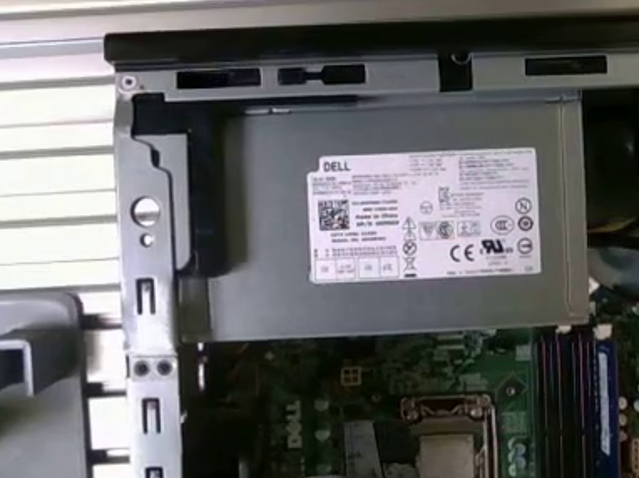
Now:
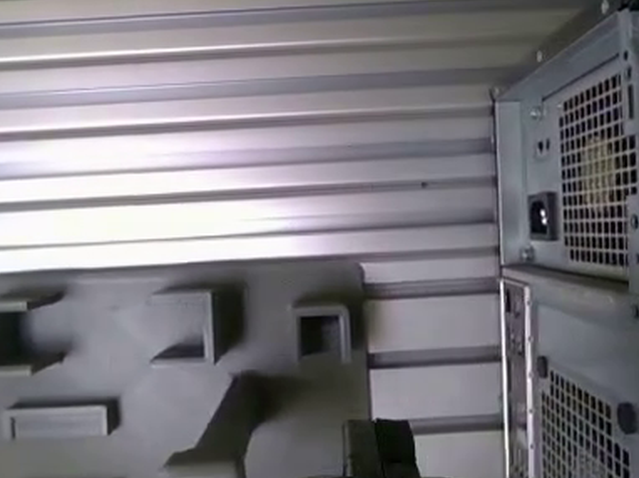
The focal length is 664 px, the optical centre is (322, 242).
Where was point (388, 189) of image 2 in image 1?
[101, 222]
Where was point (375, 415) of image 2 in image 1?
[93, 444]
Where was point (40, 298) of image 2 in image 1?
out of view
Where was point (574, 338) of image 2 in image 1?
hidden
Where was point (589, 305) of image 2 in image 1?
hidden
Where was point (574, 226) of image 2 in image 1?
hidden
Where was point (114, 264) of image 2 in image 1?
out of view
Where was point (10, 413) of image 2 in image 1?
out of view
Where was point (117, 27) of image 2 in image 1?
out of view
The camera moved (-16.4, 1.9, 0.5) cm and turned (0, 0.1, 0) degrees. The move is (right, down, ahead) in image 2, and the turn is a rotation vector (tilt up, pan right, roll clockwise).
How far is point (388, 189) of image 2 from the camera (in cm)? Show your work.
Same point in image 1: (101, 222)
Lens distortion: small
With the camera's turn undone = (101, 222) rotated by (0, -0.1, 0) degrees = (100, 222)
Parallax in x = 100 − 388 = -288 px
Pixels from centre = 100 − 322 = -222 px
Depth = (focal length × move right − pixels from centre × move ahead) / parallax = (664 × (-16.4) − (-222) × 0.5) / (-288) = (-10889.6 − (-111)) / (-288) = -10778.6 / (-288) = 37.4 cm
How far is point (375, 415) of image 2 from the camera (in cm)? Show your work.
Same point in image 1: (93, 444)
Lens distortion: small
With the camera's turn undone = (93, 444) rotated by (0, -0.1, 0) degrees = (92, 444)
Parallax in x = 92 − 375 = -283 px
Pixels from centre = 92 − 322 = -230 px
Depth = (focal length × move right − pixels from centre × move ahead) / parallax = (664 × (-16.4) − (-230) × 0.5) / (-283) = (-10889.6 − (-115)) / (-283) = -10774.6 / (-283) = 38.1 cm
